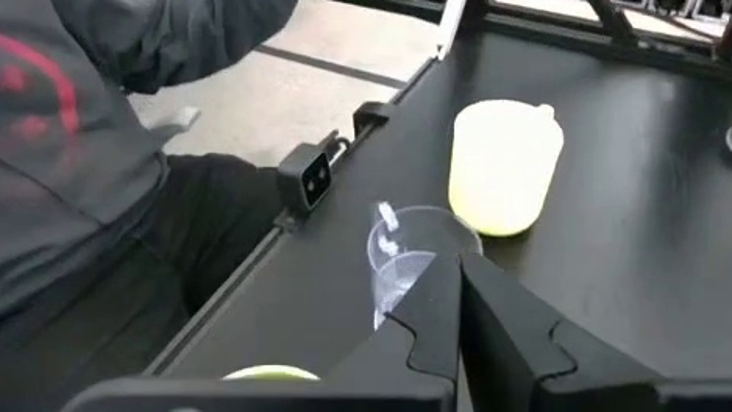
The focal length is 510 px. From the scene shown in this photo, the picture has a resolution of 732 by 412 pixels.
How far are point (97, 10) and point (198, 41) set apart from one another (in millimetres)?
119

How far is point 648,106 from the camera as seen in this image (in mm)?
571

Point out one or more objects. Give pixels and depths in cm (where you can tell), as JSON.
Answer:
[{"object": "glass cup", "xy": [405, 255]}, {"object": "yellow mug", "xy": [506, 164], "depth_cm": 37.1}]

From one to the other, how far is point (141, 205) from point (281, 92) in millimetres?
1509

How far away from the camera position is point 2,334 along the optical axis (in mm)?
592

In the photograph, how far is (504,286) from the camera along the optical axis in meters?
0.084

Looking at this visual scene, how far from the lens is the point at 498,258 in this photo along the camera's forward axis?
41.5cm

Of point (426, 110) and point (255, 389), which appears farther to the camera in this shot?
point (426, 110)

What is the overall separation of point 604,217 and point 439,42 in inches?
13.88

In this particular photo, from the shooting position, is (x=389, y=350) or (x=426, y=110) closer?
(x=389, y=350)

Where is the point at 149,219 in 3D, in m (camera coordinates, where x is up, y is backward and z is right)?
(-0.018, -0.744, -0.307)

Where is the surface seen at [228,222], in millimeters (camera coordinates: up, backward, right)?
(-24, -774, -204)

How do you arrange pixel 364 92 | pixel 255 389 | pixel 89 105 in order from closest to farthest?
pixel 255 389 → pixel 89 105 → pixel 364 92

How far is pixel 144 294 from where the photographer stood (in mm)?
663

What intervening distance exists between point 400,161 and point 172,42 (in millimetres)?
365

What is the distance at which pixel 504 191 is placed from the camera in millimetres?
389

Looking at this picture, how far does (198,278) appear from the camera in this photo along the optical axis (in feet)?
2.420

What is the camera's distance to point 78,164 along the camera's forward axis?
633 millimetres
